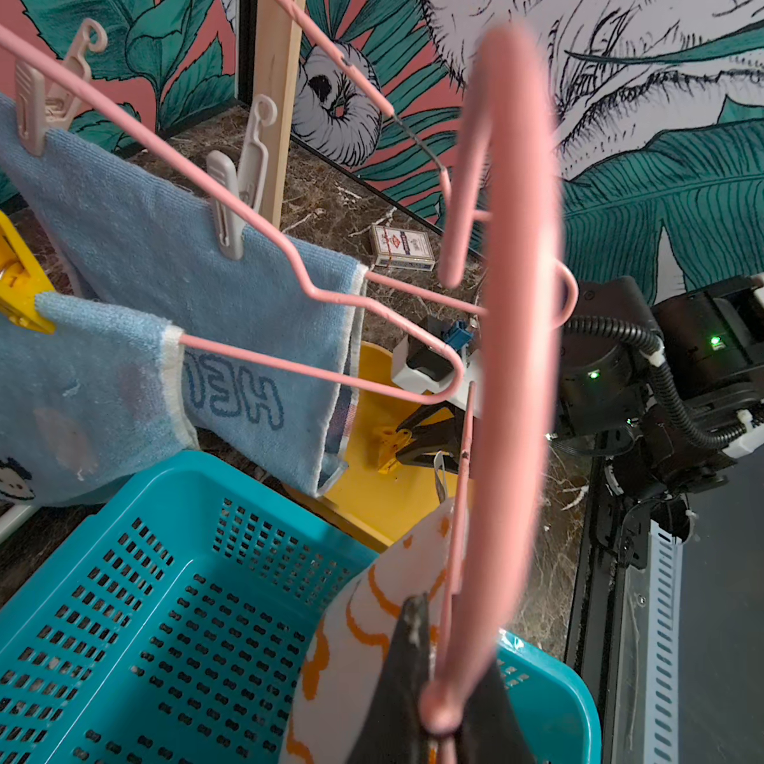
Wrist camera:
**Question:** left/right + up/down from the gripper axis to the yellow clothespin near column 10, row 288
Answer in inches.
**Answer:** Left: 6.1 in; up: 1.7 in.

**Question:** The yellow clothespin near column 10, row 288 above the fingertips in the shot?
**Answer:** Yes.

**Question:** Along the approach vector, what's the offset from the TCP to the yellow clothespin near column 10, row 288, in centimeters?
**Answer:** About 9.1 cm.

